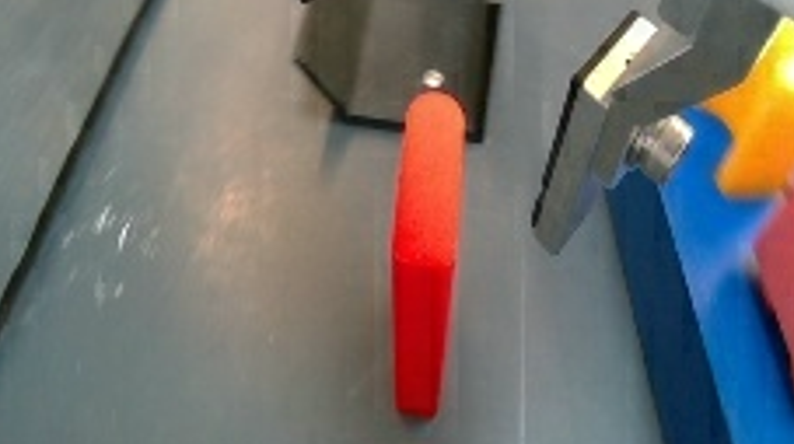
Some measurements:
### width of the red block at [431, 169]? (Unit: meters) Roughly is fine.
0.02 m.

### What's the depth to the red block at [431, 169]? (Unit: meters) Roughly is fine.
0.18 m.

